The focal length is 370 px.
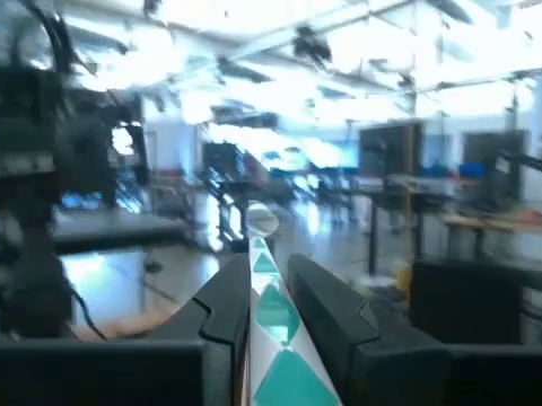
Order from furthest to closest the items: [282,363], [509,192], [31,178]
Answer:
[509,192]
[31,178]
[282,363]

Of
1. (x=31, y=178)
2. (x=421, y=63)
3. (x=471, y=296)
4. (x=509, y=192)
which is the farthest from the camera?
(x=421, y=63)

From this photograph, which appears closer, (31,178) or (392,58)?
(31,178)

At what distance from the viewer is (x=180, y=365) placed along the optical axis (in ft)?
0.110

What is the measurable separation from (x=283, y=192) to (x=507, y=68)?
2671mm

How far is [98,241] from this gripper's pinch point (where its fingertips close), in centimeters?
89.1

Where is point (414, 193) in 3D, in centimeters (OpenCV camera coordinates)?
(110.2, -7.3, 291.9)

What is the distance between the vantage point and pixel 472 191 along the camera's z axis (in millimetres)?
3132

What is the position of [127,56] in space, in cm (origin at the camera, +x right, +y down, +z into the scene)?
(-178.1, -180.8, 438.0)

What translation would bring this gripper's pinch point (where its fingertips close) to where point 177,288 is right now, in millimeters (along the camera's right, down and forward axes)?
(-893, 795, 3312)

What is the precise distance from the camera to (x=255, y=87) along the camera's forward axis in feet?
15.790

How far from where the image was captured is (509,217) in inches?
103.08

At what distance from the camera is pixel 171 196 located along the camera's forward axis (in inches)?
191.57

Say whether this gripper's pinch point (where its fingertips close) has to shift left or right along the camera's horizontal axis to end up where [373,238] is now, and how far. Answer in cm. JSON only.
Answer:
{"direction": "right", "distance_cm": 95.0}

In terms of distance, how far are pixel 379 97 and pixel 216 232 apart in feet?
8.845

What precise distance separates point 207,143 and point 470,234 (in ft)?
10.720

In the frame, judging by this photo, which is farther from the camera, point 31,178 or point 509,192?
point 509,192

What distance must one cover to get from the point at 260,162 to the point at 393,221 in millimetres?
1984

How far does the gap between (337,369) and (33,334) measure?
51.3 cm

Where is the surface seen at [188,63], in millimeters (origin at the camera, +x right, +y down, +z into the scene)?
(-1072, -1793, 4633)

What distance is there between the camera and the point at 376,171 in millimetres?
2996

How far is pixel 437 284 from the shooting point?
2331mm

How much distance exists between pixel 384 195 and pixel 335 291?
9.829ft

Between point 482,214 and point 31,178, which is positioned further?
point 482,214

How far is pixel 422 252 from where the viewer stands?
9.848ft

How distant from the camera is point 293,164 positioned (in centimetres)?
483.3

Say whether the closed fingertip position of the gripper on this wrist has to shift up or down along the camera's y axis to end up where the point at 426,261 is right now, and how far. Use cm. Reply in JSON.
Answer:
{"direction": "down", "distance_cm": 35.0}
